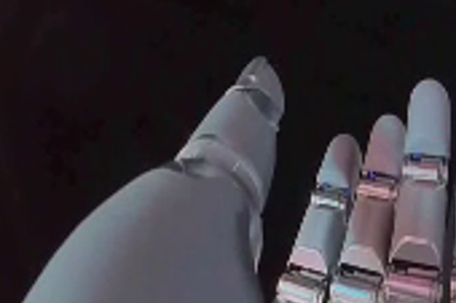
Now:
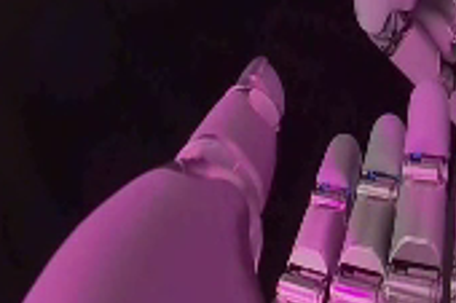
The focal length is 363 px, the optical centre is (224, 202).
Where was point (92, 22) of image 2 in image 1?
[93, 36]
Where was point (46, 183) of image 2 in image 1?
[45, 196]
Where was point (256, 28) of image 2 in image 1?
[256, 47]
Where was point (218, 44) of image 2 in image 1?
[218, 62]
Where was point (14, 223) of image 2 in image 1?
[13, 235]
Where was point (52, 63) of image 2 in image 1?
[52, 75]
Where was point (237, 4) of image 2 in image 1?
[238, 22]
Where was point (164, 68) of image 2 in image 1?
[164, 85]
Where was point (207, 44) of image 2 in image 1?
[208, 62]
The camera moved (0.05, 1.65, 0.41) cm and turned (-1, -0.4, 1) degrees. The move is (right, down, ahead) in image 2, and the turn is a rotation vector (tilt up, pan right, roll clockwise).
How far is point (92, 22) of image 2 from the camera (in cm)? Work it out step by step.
Match in image 1: (93, 36)
Lens distortion: too large to triangulate
Depth by eye ~ 74.2 cm
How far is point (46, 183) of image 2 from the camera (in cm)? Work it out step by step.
Match in image 1: (45, 196)
Lens distortion: too large to triangulate
Depth by eye ~ 68.9 cm
